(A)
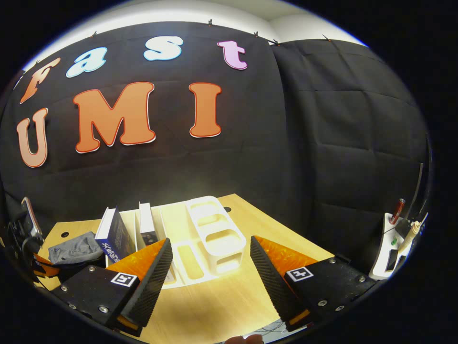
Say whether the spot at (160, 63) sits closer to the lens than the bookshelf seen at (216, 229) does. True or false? false
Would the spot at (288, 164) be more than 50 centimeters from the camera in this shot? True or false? true
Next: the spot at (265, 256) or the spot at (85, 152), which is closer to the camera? the spot at (265, 256)
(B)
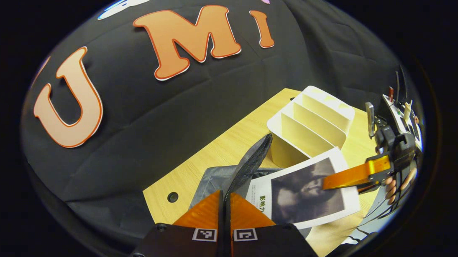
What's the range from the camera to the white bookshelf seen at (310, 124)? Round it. approximately 43 centimeters
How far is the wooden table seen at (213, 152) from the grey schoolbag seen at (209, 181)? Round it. approximately 18 centimeters
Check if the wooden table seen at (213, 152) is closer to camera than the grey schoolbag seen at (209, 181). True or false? false
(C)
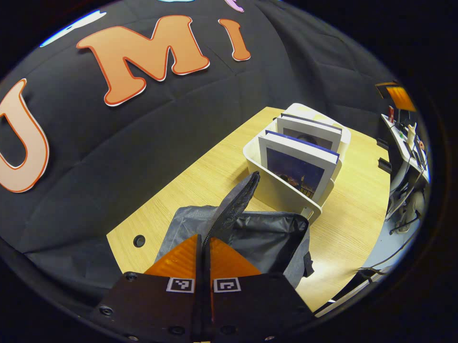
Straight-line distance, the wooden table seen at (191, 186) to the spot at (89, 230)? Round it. approximately 47 centimeters
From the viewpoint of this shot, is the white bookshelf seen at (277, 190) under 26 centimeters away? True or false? false
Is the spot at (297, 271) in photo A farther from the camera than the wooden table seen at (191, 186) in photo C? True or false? false
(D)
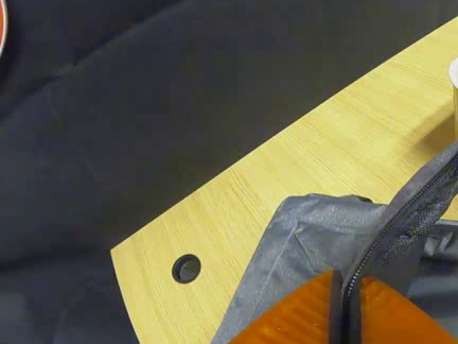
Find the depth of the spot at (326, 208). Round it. approximately 42 centimeters
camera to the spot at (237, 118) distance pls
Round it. approximately 54 centimeters
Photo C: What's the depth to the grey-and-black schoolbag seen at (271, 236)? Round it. approximately 34 centimeters
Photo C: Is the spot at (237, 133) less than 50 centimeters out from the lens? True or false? false
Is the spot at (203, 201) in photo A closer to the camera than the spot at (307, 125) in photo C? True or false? false
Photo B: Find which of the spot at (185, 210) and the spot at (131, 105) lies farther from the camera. the spot at (185, 210)
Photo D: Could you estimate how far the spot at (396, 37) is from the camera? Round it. approximately 54 centimeters
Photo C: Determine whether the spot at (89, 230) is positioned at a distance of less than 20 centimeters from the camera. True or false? false
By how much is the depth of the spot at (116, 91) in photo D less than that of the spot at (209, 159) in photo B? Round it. 14 centimeters
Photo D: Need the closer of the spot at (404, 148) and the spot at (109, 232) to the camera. the spot at (404, 148)
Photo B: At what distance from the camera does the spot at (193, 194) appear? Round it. approximately 44 centimeters
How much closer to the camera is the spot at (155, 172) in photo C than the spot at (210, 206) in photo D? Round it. 9 centimeters
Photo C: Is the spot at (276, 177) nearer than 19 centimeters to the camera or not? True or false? false
